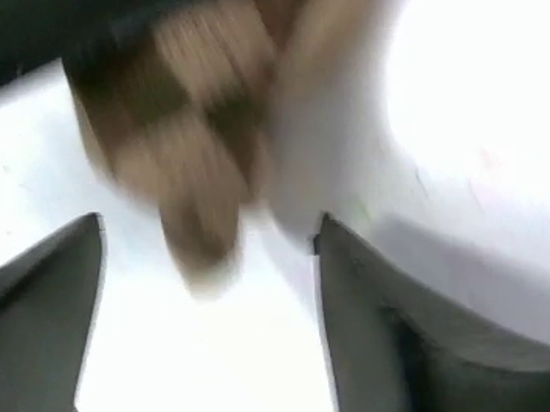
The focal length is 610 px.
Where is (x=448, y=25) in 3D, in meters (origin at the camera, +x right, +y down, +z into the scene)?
(0.039, -0.040, 0.136)

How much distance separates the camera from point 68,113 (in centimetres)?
26.2

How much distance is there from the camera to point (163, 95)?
0.141 metres

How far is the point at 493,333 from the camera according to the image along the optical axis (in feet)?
0.273

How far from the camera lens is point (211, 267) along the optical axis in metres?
0.166

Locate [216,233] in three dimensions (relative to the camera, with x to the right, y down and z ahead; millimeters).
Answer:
(-16, 7, 159)

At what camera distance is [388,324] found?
0.087 meters

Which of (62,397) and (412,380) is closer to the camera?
(412,380)

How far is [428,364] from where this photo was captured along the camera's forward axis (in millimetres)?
70

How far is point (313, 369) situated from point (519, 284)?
7.5 centimetres

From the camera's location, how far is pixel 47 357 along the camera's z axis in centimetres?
10.6

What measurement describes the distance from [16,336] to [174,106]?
0.069 metres

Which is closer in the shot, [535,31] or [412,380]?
[412,380]

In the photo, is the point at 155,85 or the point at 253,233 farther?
the point at 253,233

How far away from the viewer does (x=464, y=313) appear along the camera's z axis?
0.301ft

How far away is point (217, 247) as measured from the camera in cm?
16.2

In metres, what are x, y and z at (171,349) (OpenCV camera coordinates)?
(-0.042, 0.057, 0.247)

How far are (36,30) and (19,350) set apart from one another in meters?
0.068

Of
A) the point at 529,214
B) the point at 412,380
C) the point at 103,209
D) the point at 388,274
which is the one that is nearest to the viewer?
the point at 412,380

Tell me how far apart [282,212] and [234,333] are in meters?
0.055

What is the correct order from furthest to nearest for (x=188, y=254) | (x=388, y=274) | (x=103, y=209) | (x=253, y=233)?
(x=103, y=209), (x=253, y=233), (x=188, y=254), (x=388, y=274)

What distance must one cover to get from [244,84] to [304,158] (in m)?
0.039

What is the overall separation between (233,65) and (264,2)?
0.053 ft
